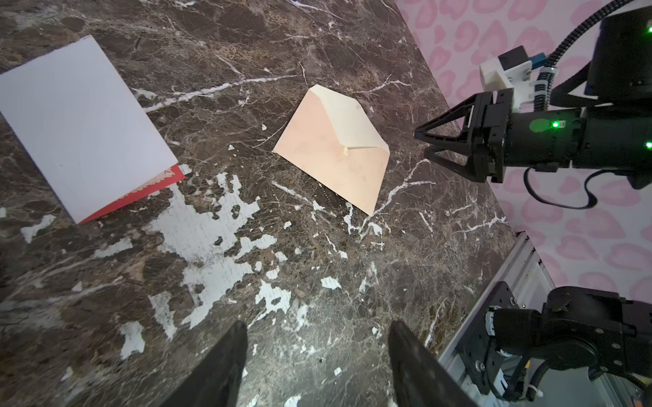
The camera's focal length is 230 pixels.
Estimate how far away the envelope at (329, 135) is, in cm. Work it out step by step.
Actual span ≈ 15.7 cm
Edge pixels: (295, 112), (384, 172)
Span in the image = √((384 - 295)² + (172 - 112)²) = 107 px
Depth = focal length · actual span / span in the image = 230 · 15.7 / 107 = 33.7 cm
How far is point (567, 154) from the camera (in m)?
0.23
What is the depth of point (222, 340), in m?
0.08
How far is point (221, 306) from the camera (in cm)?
20.8
